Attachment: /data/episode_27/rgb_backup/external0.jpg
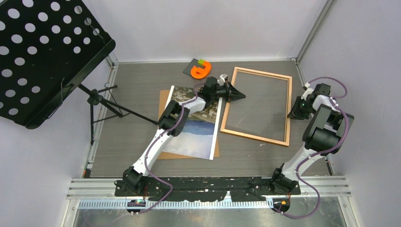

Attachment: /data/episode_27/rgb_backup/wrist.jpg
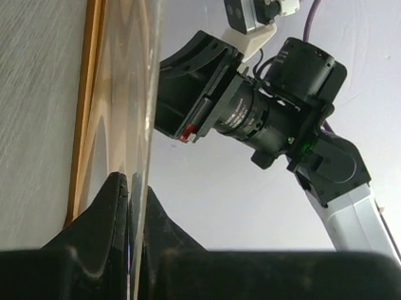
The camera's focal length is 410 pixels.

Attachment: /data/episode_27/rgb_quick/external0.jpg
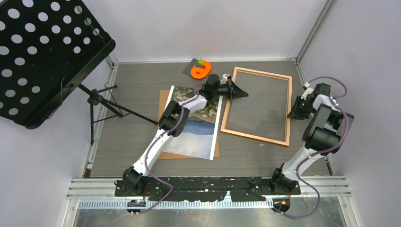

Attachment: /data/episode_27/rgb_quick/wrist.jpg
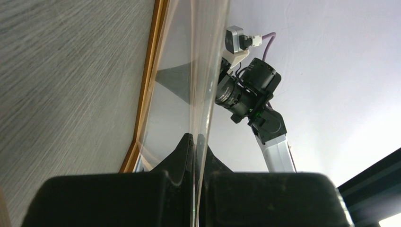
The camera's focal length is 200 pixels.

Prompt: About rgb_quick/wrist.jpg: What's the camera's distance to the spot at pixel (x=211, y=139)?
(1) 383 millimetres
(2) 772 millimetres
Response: (2)

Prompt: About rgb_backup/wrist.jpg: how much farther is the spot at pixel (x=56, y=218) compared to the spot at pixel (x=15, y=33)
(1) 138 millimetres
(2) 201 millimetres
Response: (2)

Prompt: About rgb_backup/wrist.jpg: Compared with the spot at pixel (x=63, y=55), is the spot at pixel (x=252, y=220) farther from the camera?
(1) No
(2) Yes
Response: (2)

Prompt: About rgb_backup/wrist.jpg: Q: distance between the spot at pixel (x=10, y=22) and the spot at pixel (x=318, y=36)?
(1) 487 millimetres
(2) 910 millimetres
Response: (1)

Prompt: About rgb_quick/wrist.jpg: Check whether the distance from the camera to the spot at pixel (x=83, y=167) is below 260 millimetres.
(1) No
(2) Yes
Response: (2)

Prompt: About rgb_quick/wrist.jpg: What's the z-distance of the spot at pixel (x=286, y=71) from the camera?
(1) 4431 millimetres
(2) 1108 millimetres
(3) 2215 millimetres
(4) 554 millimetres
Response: (4)

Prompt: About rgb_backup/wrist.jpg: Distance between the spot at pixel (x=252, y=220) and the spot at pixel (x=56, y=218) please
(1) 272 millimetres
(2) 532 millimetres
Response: (2)

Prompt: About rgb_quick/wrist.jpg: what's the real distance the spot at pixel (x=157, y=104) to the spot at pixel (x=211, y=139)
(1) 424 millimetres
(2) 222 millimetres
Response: (1)

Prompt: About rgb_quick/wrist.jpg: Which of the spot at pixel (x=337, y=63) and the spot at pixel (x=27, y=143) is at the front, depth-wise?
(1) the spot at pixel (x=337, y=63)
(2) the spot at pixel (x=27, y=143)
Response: (2)

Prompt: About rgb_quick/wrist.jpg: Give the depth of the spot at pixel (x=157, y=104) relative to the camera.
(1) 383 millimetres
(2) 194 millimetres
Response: (1)

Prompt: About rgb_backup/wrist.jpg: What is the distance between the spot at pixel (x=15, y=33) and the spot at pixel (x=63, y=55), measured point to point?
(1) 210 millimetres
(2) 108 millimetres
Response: (2)

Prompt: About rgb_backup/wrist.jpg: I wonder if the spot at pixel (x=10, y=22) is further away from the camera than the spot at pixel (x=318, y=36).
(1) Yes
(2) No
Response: (2)

